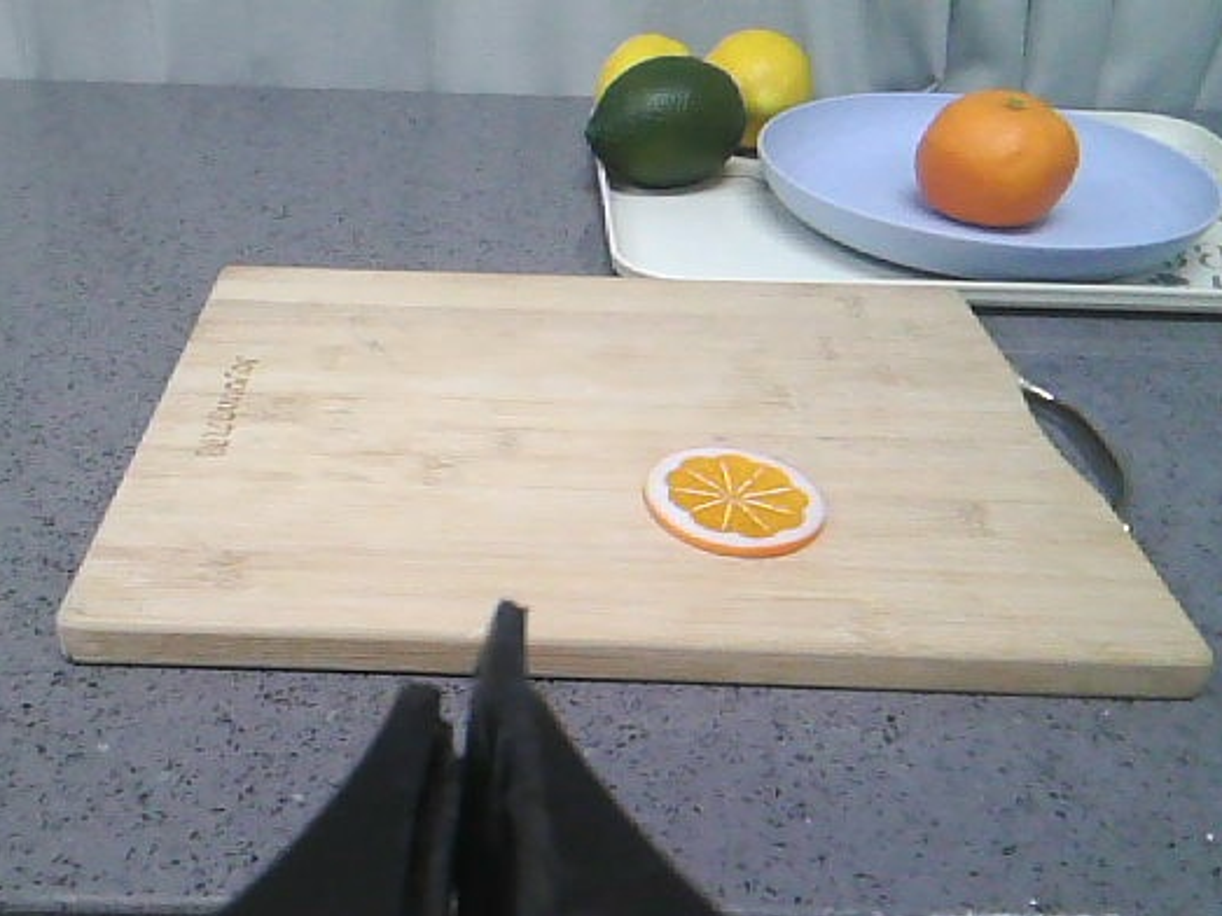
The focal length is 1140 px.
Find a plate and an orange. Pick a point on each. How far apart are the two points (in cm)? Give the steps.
Plate: at (856, 178), depth ~ 65.6 cm
Orange: at (996, 157), depth ~ 55.2 cm
Offset in the image plane ~ 3.8 cm
Depth offset = 65.6 - 55.2 = 10.4 cm
Distance = sqrt(offset in the image plane**2 + depth offset**2) = sqrt(3.8**2 + 10.4**2) = 11.1 cm
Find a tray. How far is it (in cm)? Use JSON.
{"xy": [667, 237], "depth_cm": 59.6}
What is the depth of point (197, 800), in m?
0.297
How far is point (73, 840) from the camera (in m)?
0.287
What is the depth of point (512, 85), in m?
0.794
